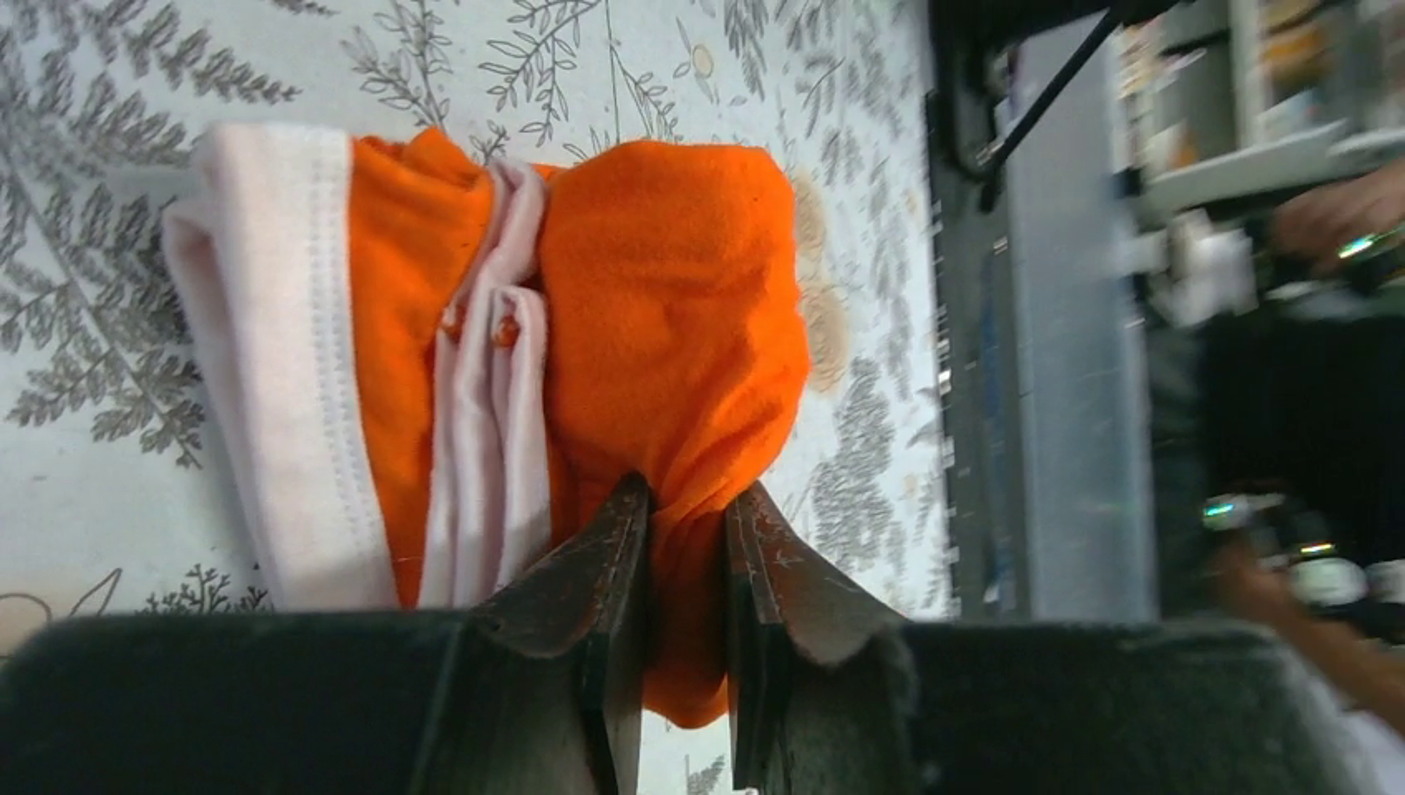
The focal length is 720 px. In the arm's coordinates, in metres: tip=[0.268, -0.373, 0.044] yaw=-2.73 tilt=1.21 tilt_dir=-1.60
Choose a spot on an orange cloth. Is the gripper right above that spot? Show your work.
Orange cloth: at (665, 244)
Where the gripper would land: (595, 495)
Offset right in the picture ≈ -0.026 m (measured parallel to the ground, though from here the point appears right of the landing spot)
Offset up in the picture ≈ 0.043 m
Picture right, in the arm's axes = (cos(yaw), sin(yaw)) = (cos(-2.73), sin(-2.73)) = (-0.916, -0.400)
Picture up, in the arm's axes = (-sin(yaw), cos(yaw)) = (0.400, -0.916)
Move = offset right × picture right + offset up × picture up = -0.026 × (-0.916, -0.400) + 0.043 × (0.400, -0.916) = (0.041, -0.029) m
New position = tip + move = (0.268, -0.373) + (0.041, -0.029) = (0.309, -0.402) m
Distance to move = √(0.041² + (-0.029)²) = 0.050 m
Lined up (within 0.02 m)? 0.050 ≥ 0.02, so no
